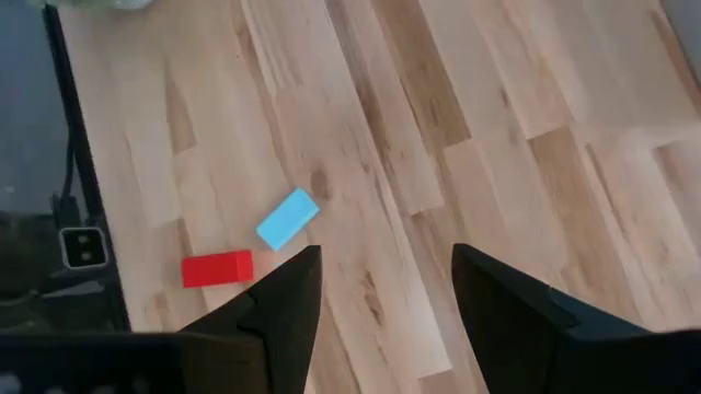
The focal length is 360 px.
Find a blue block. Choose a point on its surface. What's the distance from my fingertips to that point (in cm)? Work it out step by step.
Where the fingertips would meet: pixel (392, 258), depth: about 10.9 cm
Blue block: pixel (290, 217), depth: about 34.7 cm
Forward = object depth - fingertip depth = 34.7 - 10.9 = 23.8 cm
Right of the fingertips: about -7.6 cm
Down from the fingertips: about 0.0 cm
Straight-line distance = sqrt(forward^2 + right^2 + down^2) = sqrt(23.8^2 + (-7.6)^2 + 0.0^2) = 25.0 cm
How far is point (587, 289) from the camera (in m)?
0.31
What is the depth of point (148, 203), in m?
0.39
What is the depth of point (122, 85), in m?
0.41
